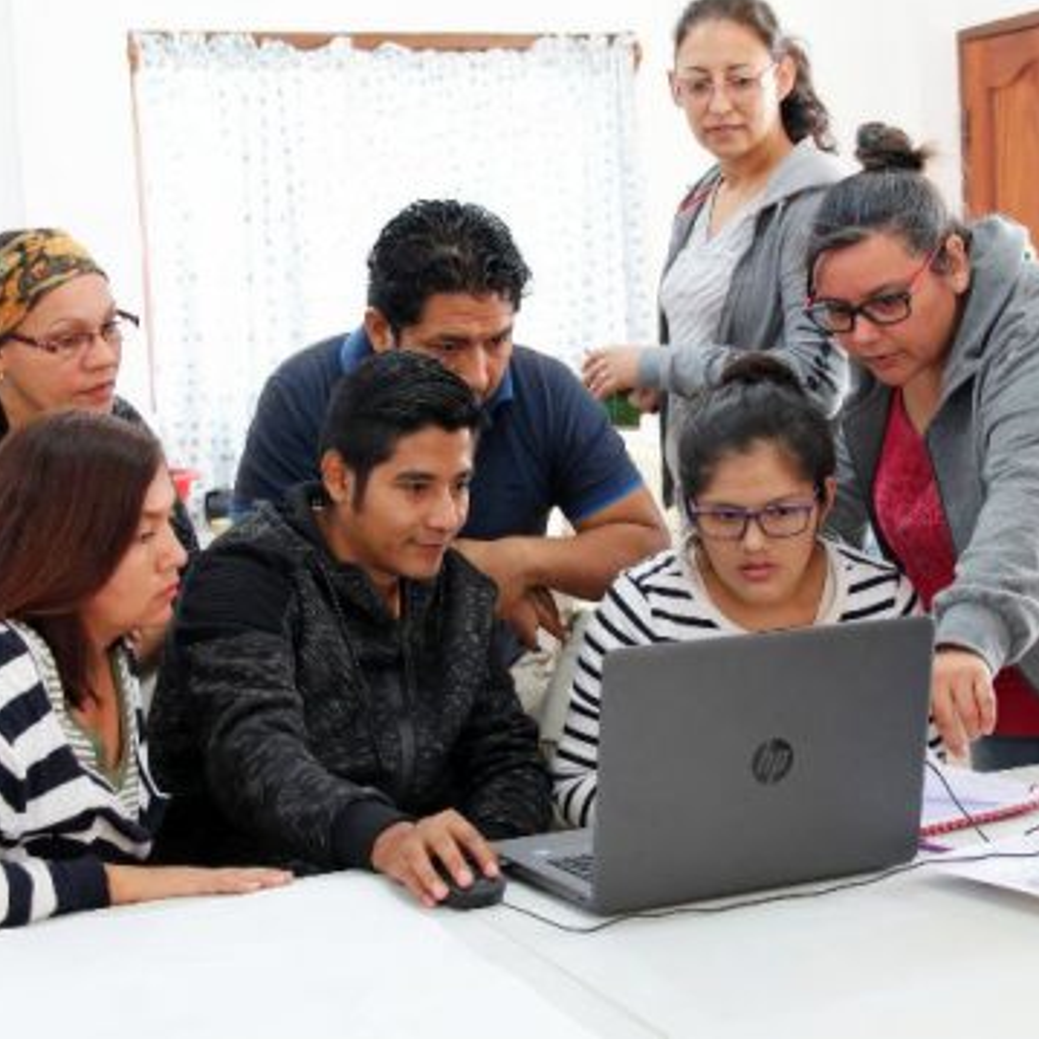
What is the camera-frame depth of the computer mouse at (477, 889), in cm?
150.5
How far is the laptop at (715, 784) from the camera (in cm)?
146.8
